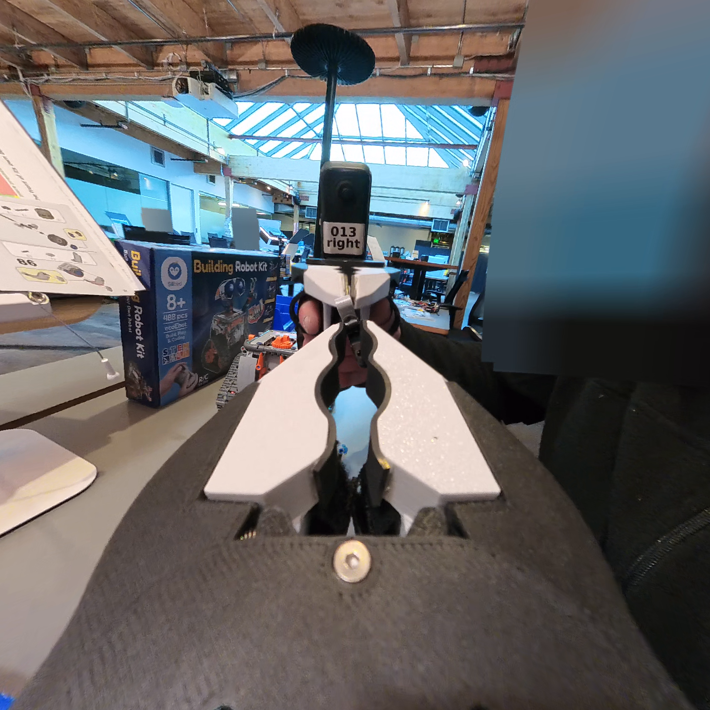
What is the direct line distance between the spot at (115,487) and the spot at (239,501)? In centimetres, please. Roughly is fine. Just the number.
33

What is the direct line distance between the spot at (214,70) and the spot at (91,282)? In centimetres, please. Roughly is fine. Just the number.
501

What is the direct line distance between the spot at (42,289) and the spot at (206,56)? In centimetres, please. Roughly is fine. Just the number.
554

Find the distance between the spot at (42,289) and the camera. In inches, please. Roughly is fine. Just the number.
10

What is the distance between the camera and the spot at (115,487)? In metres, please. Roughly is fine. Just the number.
0.29

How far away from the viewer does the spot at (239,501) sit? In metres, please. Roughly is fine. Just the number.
0.06

